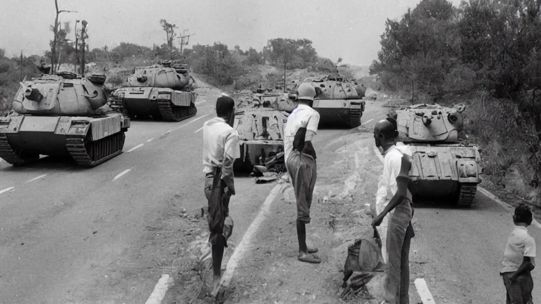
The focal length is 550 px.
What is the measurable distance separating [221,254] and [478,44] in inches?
597

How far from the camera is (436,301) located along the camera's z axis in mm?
6023

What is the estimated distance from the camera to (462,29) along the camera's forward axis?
63.1 ft

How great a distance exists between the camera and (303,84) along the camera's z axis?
7055 millimetres

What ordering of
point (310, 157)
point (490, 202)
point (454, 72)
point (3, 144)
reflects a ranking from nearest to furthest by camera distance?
point (310, 157), point (490, 202), point (3, 144), point (454, 72)

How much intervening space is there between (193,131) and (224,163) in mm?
16429

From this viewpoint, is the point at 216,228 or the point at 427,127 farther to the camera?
the point at 427,127

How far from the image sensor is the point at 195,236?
27.0 feet

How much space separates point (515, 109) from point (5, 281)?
650 inches

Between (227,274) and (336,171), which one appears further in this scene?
(336,171)

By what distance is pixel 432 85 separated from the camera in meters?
33.2

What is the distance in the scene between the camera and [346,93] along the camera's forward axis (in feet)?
81.1

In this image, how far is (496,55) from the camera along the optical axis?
670 inches

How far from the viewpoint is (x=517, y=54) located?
16484 mm

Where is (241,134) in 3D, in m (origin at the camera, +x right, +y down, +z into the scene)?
(-0.72, -0.44, 13.90)

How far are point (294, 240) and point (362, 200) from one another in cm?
301

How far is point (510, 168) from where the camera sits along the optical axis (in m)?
15.7

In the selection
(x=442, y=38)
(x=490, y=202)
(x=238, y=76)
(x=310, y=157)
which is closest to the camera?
(x=310, y=157)

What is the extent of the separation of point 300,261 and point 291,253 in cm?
31

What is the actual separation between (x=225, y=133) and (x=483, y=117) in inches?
636

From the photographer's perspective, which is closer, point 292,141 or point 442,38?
point 292,141

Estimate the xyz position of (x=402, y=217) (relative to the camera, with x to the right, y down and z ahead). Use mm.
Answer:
(1277, 635, 5352)

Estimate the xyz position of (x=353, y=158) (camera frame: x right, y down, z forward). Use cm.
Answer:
(229, 17, 1523)
